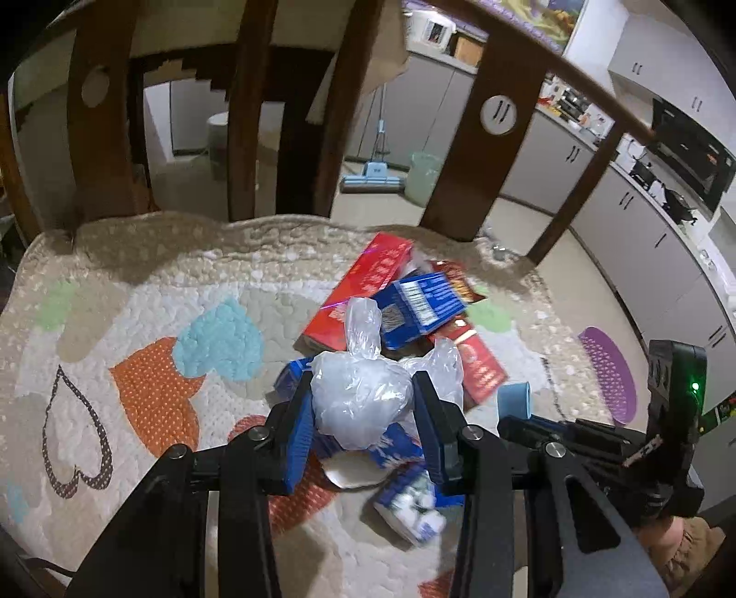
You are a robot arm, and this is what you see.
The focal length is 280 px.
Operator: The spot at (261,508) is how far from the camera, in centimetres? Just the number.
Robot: 5
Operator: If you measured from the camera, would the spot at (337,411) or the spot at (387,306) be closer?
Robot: spot at (337,411)
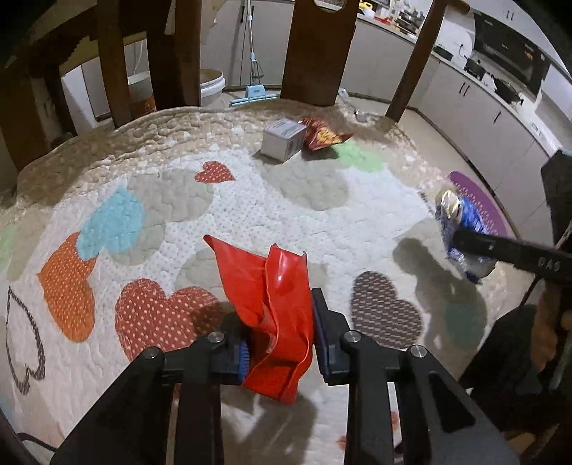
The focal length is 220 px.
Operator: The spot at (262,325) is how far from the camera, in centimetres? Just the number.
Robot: 8
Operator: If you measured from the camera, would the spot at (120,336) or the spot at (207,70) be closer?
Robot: spot at (120,336)
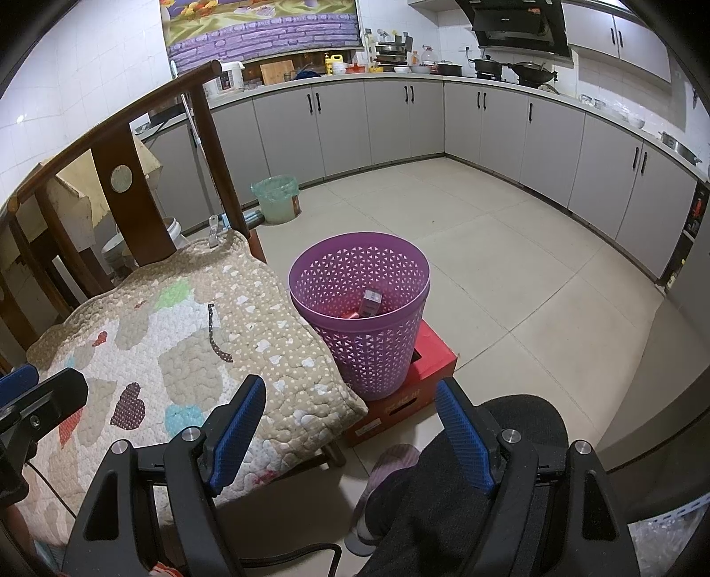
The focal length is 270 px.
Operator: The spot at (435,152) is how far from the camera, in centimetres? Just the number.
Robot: 201
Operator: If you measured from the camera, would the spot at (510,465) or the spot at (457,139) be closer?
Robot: spot at (510,465)
